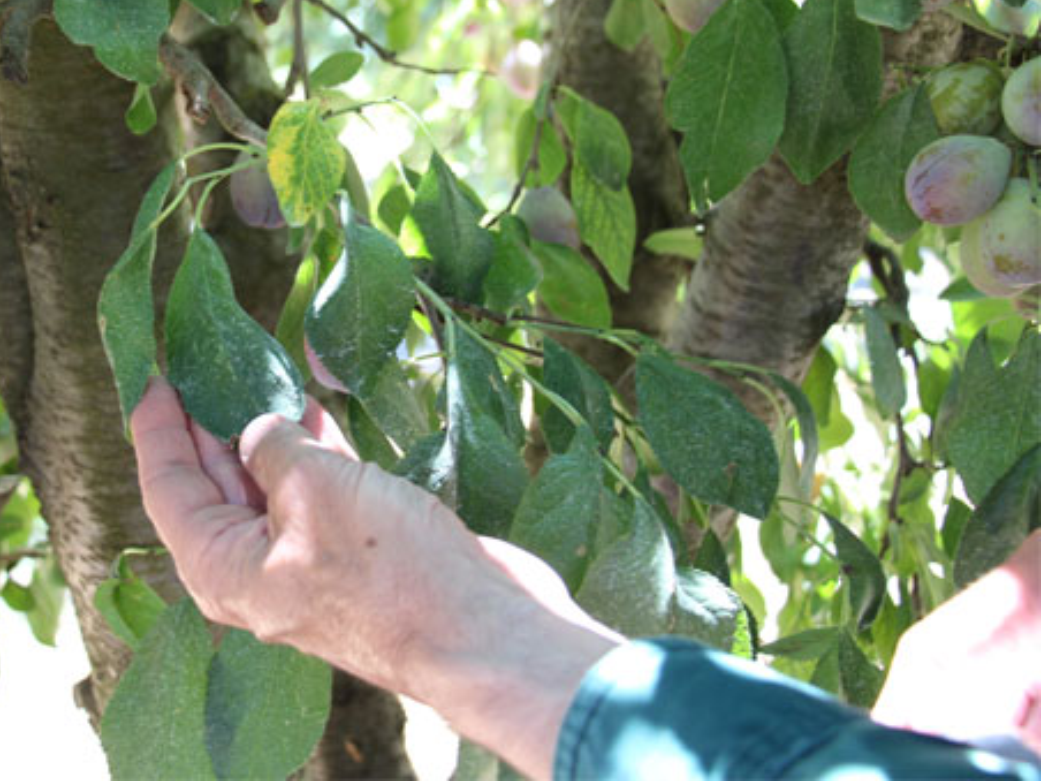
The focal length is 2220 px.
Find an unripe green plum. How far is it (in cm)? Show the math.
Pixel: (956, 178)
Opposite edges: (908, 203), (1009, 150)
Apparent span = √((1009 − 908)² + (203 − 150)²) = 114 px
True span ≈ 4.7 cm
Distance from the camera = focal length × true span / apparent span = 2220 × 4.7 / 114 = 91.5 cm
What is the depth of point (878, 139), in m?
0.949
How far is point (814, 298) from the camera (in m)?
1.150
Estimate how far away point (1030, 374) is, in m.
0.925
